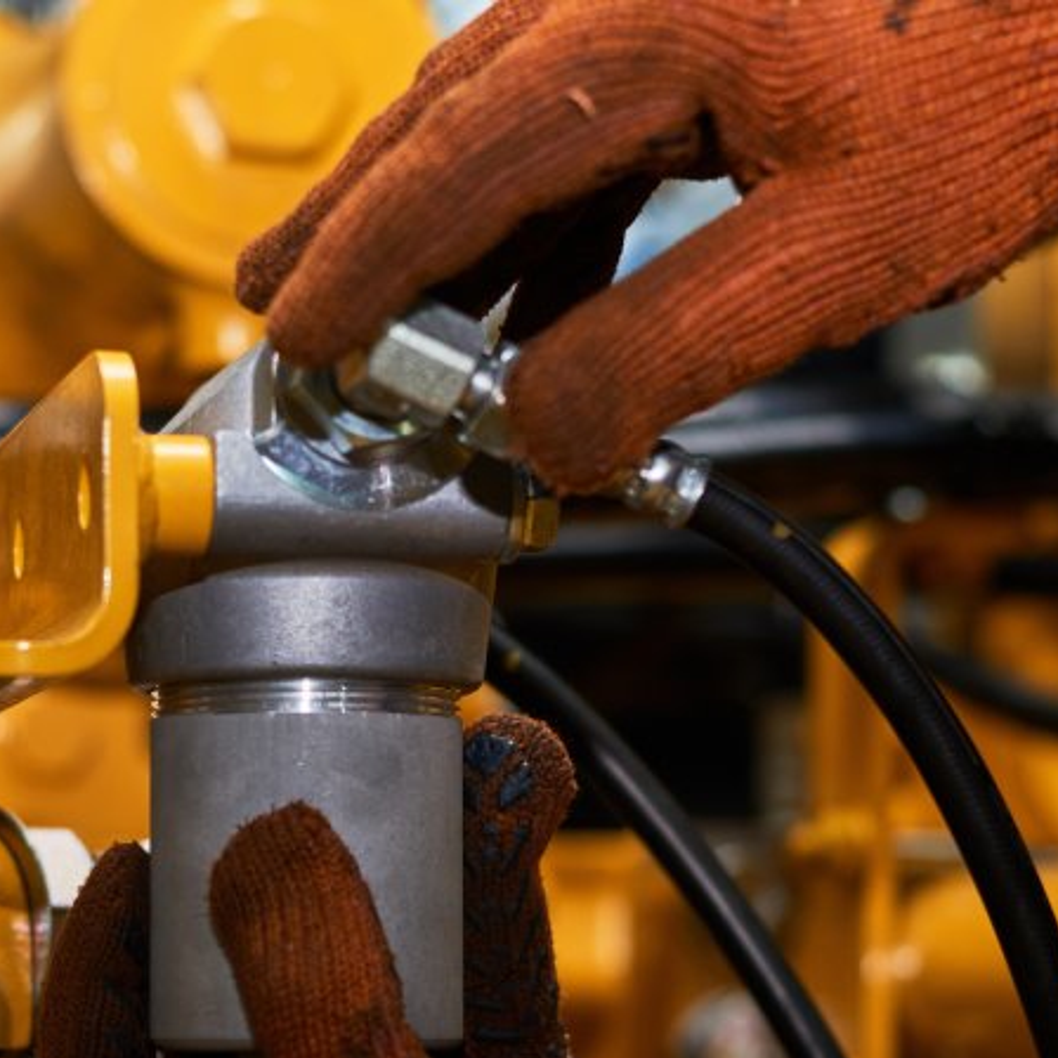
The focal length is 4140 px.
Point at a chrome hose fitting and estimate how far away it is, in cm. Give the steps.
Position in the image: (473, 400)
Opposite edges: (353, 353), (704, 497)
Span in the image = √((704 − 353)² + (497 − 353)²) = 379 px
Actual span ≈ 7.4 cm
Depth = focal length × actual span / span in the image = 4140 × 7.4 / 379 = 80.8 cm
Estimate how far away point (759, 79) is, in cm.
78.8
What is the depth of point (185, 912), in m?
0.822
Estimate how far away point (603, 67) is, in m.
0.780
